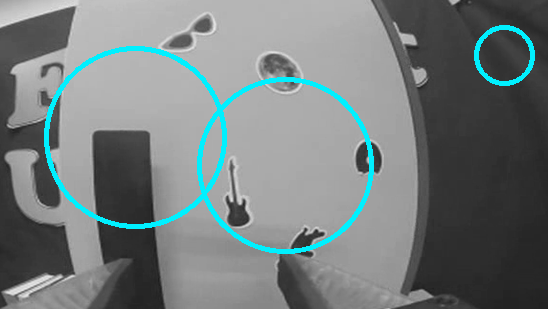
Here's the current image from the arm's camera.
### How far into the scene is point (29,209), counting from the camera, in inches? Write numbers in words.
thirty-one inches

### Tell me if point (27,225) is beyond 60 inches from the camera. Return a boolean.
false

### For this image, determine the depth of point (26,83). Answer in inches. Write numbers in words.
thirty-two inches

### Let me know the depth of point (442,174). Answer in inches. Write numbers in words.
thirty-five inches

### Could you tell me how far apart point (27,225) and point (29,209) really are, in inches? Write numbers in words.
three inches

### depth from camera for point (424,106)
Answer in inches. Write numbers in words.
thirty-five inches

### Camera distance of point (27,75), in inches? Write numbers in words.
thirty-two inches

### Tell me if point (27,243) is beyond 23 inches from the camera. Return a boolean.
true

